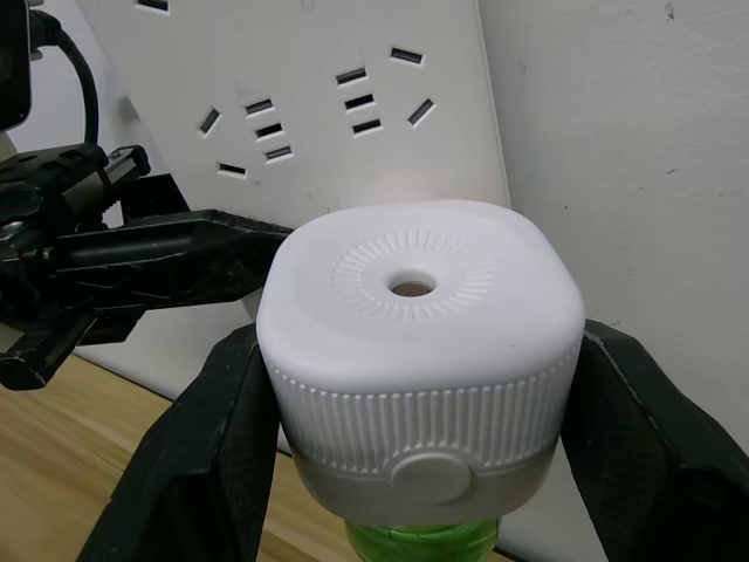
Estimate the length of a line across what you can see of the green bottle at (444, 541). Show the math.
True size ≈ 3.4 cm
Opposite edges: (352, 543), (497, 540)
Apparent size = sqrt((497 - 352)^2 + (543 - 540)^2) = 145 px
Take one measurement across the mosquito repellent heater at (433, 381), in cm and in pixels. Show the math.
True size ≈ 4.9 cm
Opposite edges: (270, 381), (571, 381)
Apparent size = 571 - 270 = 301 px
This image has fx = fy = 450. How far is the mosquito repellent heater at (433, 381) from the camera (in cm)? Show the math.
Depth = focal length * true size / apparent size = 450 * 4.9 / 301 = 7.3 cm
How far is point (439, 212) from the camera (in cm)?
10.3
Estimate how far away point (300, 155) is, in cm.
11.5
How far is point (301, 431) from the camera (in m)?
0.075
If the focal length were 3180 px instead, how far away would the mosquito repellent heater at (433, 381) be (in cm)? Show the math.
Depth = focal length * true size / apparent size = 3180 * 4.9 / 301 = 51.8 cm
